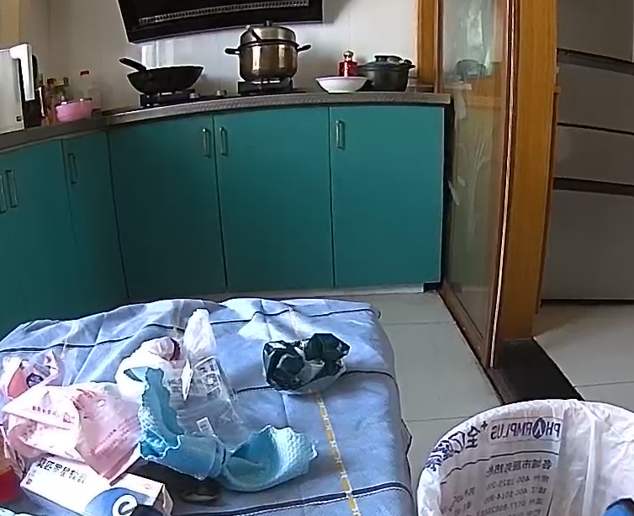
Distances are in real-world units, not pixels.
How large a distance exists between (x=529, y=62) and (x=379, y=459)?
1.328 m

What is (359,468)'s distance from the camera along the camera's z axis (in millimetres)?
371

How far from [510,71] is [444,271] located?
975 millimetres

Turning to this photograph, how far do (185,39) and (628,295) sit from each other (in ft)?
7.391

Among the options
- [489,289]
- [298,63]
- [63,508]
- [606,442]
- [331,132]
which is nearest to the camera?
[63,508]

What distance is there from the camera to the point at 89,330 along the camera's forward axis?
641 millimetres

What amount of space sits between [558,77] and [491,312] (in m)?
0.913

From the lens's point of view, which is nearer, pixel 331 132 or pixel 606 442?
pixel 606 442

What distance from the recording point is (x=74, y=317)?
1527 millimetres

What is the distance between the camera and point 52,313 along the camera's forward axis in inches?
54.56

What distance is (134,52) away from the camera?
2.232 meters

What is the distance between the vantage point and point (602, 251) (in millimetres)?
1795

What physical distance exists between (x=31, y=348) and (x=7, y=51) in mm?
1085

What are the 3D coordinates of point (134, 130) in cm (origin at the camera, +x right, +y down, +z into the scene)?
(-69.7, -50.1, 185.2)

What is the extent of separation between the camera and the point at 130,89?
226.9cm

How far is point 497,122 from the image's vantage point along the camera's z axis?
4.455 feet

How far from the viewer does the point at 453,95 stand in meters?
1.816

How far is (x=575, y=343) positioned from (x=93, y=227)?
5.659 feet

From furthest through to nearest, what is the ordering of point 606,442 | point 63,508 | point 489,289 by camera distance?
point 489,289 > point 606,442 > point 63,508

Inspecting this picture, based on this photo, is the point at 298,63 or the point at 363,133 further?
the point at 298,63

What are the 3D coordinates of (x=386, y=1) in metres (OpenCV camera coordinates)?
(0.276, -1.215, 2.202)

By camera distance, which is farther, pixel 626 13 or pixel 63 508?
pixel 626 13

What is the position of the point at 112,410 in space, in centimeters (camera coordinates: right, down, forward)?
(-15.3, 10.4, 34.8)
